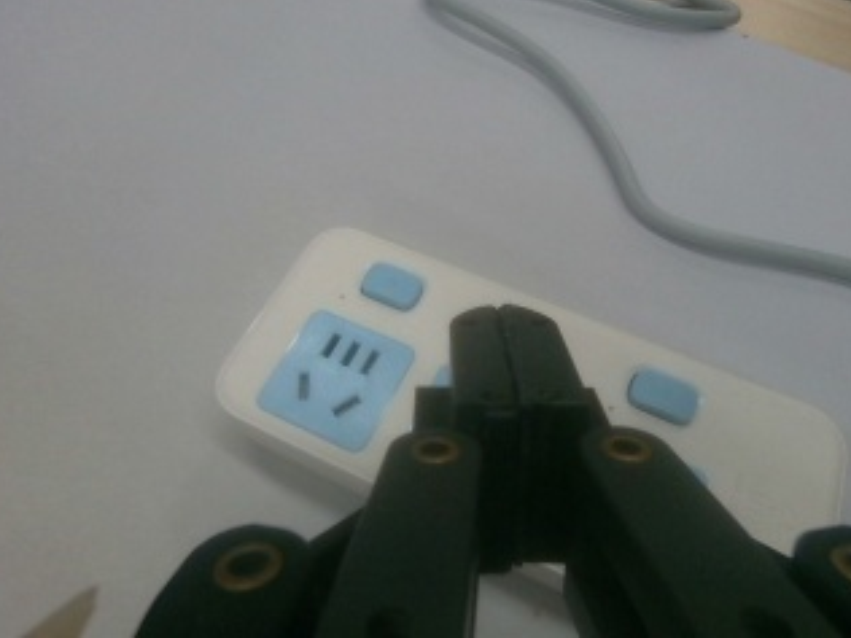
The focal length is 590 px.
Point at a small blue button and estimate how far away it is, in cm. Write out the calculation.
Pixel: (394, 286)
Endpoints: (366, 273), (419, 299)
Apparent size = √((419 − 366)² + (299 − 273)²) = 59 px
Real size ≈ 1.8 cm
Depth = focal length × real size ÷ apparent size = 590 × 1.8 ÷ 59 = 18.0 cm
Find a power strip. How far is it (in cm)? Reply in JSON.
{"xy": [337, 351], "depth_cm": 16.8}
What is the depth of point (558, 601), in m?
0.162
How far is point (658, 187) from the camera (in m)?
0.236
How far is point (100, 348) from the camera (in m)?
0.200
